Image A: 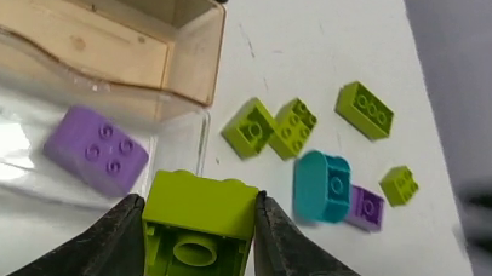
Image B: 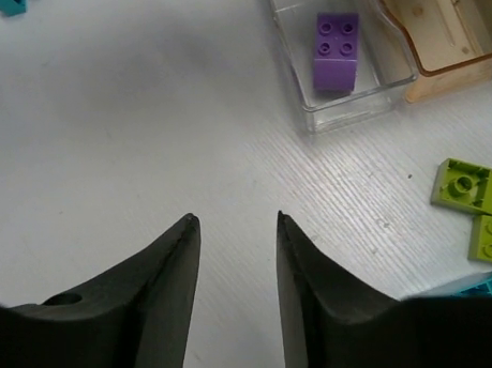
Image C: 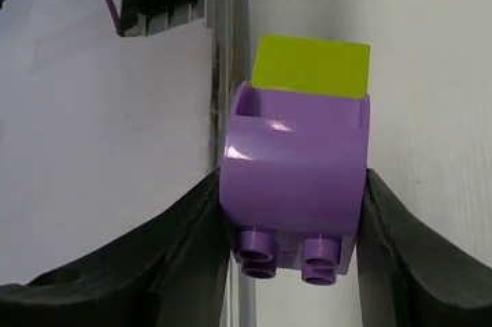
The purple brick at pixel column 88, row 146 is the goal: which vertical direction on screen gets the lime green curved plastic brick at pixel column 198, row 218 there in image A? up
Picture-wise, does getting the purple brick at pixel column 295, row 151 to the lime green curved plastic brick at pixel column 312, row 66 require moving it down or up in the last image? up
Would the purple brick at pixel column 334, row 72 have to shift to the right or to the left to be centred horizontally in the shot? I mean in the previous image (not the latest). left
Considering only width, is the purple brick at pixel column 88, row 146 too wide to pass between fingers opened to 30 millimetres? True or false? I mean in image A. true
